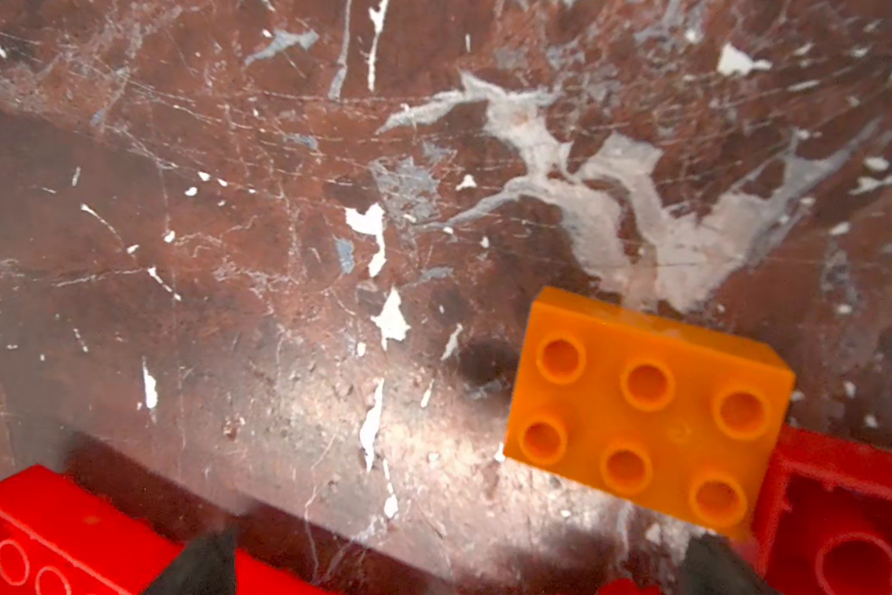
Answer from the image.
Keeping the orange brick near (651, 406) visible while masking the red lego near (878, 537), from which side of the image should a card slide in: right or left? Right
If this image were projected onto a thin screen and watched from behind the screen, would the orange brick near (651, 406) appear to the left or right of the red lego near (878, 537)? Right
